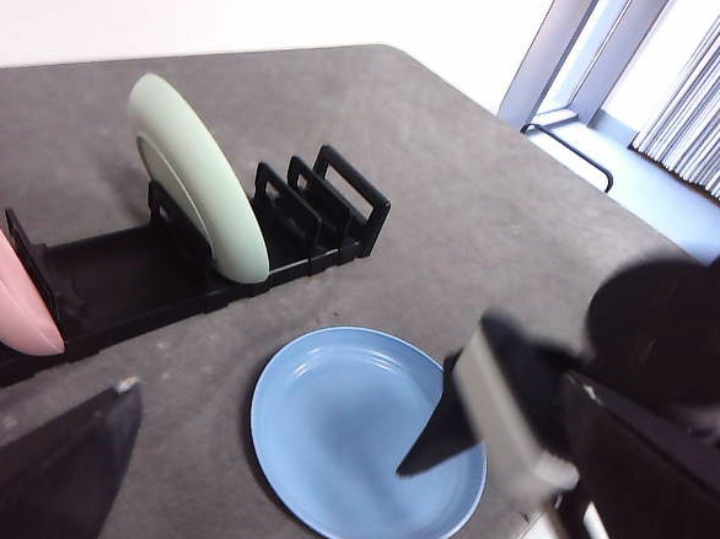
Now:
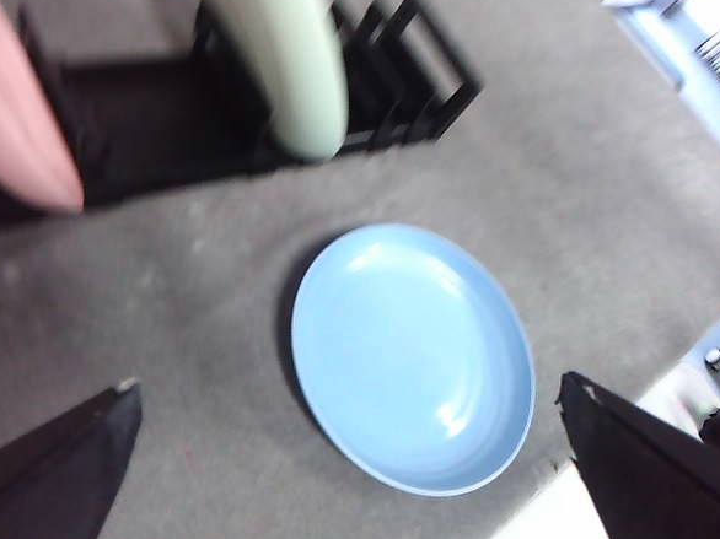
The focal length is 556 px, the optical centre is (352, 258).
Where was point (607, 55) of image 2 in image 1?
[511, 164]
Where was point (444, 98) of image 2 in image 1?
[363, 222]
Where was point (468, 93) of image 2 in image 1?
[381, 214]
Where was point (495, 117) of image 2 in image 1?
[418, 229]
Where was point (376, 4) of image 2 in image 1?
[294, 162]
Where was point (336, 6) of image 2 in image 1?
[260, 169]
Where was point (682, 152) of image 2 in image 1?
[597, 228]
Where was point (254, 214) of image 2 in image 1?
[214, 341]
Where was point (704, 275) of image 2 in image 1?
hidden
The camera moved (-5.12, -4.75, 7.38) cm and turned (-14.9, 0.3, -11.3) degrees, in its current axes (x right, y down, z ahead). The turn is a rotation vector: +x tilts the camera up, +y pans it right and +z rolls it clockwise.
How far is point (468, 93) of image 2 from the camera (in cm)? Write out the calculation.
Same point in image 1: (381, 214)
Lens distortion: small
With the camera's turn undone = (381, 214) rotated by (14.9, -0.3, 11.3) degrees = (403, 70)
Shift in x = 403 − 468 = -65 px
Pixels from centre = 403 − 352 = 51 px
Depth = (focal length × move right − pixels from centre × move ahead) / shift = (556 × (-5.12) − 51 × 7.38) / (-65) = (-2846.72 − 376.38) / (-65) = -3223.1 / (-65) = 49.6 cm
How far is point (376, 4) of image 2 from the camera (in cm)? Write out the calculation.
Same point in image 1: (294, 162)
Lens distortion: small
With the camera's turn undone = (294, 162) rotated by (14.9, -0.3, 11.3) degrees = (323, -8)
Shift in x = 323 − 376 = -53 px
Pixels from centre = 323 − 352 = -29 px
Depth = (focal length × move right − pixels from centre × move ahead) / shift = (556 × (-5.12) − (-29) × 7.38) / (-53) = (-2846.72 − (-214.02)) / (-53) = -2632.7 / (-53) = 49.7 cm
